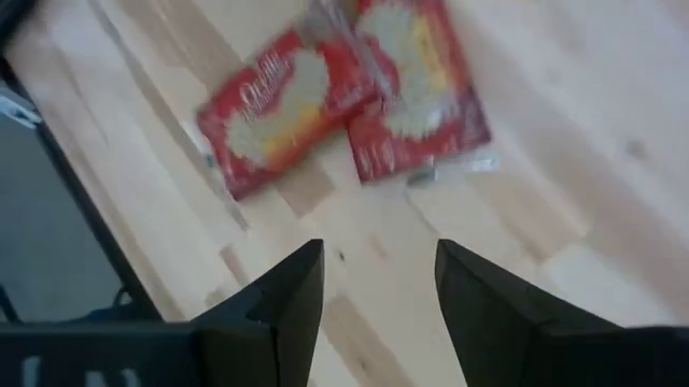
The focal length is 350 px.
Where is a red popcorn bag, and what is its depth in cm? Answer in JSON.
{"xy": [291, 97], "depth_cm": 30.5}
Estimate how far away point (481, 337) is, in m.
0.076
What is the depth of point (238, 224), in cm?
33.6
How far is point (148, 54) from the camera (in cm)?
38.0
